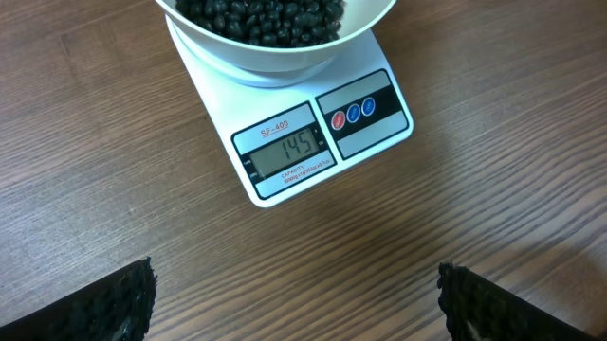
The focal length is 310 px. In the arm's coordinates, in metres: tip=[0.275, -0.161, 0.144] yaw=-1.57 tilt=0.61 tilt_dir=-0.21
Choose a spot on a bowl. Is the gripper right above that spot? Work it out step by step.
Bowl: at (285, 68)
Spot straight below the gripper: (274, 238)
Gap right in the picture ≈ 0.000 m
Gap up in the picture ≈ 0.109 m
Picture right, in the arm's axes = (cos(yaw), sin(yaw)) = (cos(-1.57), sin(-1.57)) = (0.001, -1.000)
Picture up, in the arm's axes = (-sin(yaw), cos(yaw)) = (1.000, 0.001)
Move = gap right × picture right + gap up × picture up = 0.000 × (0.001, -1.000) + 0.109 × (1.000, 0.001) = (0.109, 0.000) m
Goal = tip + move = (0.275, -0.161) + (0.109, 0.000) = (0.384, -0.161) m
Length of the move = √(0.109² + 0.000²) = 0.109 m
Lined up (within 0.02 m)? 0.109 ≥ 0.02, so no
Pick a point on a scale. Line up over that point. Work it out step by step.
Scale: at (375, 114)
Spot straight below the gripper: (274, 238)
Gap right in the picture ≈ 0.079 m
Gap up in the picture ≈ 0.102 m
Picture right, in the arm's axes = (cos(yaw), sin(yaw)) = (cos(-1.57), sin(-1.57)) = (0.001, -1.000)
Picture up, in the arm's axes = (-sin(yaw), cos(yaw)) = (1.000, 0.001)
Move = gap right × picture right + gap up × picture up = 0.079 × (0.001, -1.000) + 0.102 × (1.000, 0.001) = (0.102, -0.079) m
Goal = tip + move = (0.275, -0.161) + (0.102, -0.079) = (0.377, -0.240) m
Length of the move = √(0.102² + (-0.079)²) = 0.129 m
Lined up before moving (within 0.02 m)? 0.129 ≥ 0.02, so no
